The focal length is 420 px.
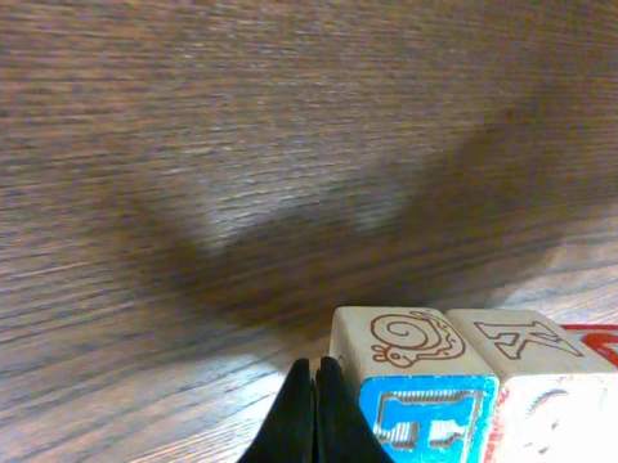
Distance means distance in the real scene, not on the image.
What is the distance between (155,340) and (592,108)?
15.5 centimetres

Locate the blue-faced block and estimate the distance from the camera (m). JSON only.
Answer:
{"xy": [424, 414], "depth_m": 0.087}

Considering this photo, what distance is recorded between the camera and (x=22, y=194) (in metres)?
0.072

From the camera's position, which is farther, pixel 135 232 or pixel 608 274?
pixel 608 274

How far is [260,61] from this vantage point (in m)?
0.085

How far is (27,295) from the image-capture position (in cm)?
7.7

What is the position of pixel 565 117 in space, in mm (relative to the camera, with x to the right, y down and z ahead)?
(85, -38, 135)

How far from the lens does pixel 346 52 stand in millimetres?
93

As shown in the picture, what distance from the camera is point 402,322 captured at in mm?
102

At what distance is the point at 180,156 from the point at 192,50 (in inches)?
0.78

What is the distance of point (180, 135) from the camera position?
82 millimetres

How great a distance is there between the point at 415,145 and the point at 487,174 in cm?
3.1

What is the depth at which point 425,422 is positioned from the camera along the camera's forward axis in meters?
0.088

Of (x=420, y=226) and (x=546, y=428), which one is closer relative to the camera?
(x=546, y=428)

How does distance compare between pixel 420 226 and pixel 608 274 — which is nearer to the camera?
pixel 420 226

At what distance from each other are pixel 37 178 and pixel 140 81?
2.4 cm

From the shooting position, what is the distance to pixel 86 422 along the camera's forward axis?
89mm

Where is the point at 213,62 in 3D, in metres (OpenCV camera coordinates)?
(-0.018, -0.032, 0.081)
